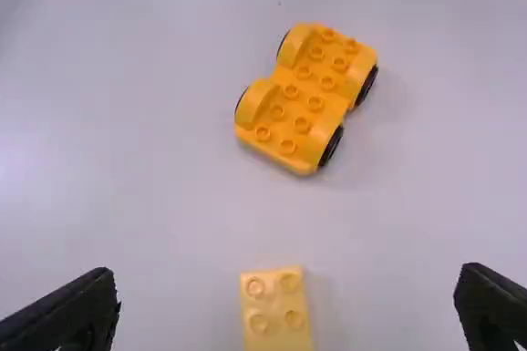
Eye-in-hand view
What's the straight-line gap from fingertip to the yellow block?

92 mm.

